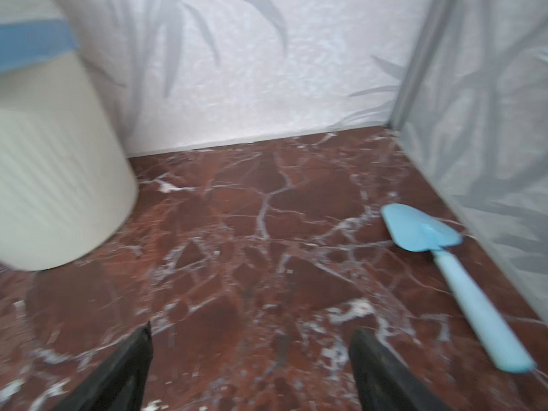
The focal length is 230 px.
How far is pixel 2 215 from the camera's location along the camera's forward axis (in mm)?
214

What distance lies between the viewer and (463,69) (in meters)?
0.400

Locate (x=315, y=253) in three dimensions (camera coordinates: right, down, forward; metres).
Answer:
(0.053, 0.061, 0.316)

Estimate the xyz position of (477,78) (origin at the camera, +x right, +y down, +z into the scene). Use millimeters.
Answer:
(296, -176, 382)

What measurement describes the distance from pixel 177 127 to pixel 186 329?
378mm

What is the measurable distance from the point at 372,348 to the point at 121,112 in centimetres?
53.2

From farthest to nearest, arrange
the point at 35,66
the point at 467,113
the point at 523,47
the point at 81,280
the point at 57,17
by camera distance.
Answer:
1. the point at 467,113
2. the point at 523,47
3. the point at 81,280
4. the point at 57,17
5. the point at 35,66

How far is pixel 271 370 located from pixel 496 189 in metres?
0.390

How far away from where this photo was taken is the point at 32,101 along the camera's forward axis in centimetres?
19.5

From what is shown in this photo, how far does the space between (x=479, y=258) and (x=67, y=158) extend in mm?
502

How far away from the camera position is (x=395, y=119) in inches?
20.59

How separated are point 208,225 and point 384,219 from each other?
25.8cm

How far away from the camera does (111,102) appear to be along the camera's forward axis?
0.416m

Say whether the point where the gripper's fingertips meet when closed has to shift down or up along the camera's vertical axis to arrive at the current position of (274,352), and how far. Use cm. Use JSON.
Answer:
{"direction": "down", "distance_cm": 9.2}

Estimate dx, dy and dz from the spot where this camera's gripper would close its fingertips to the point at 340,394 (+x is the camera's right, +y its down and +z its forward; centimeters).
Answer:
(7.3, 11.4, 13.0)

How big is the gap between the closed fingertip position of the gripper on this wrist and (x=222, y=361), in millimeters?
179

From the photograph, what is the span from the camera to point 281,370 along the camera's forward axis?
0.762ft

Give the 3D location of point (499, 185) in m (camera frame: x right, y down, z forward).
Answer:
(0.314, -0.026, 0.367)

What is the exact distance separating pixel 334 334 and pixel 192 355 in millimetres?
153

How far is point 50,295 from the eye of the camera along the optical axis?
269mm

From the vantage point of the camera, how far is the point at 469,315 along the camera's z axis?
10.02 inches

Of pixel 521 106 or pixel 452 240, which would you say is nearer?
pixel 452 240

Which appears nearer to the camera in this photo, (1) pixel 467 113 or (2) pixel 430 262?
(2) pixel 430 262

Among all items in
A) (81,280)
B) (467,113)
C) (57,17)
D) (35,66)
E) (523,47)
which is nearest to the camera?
(35,66)

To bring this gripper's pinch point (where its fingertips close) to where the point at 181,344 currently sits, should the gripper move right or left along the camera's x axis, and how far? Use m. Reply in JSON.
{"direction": "left", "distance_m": 0.090}

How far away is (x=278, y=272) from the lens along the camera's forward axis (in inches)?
11.75

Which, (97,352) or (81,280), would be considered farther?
(81,280)
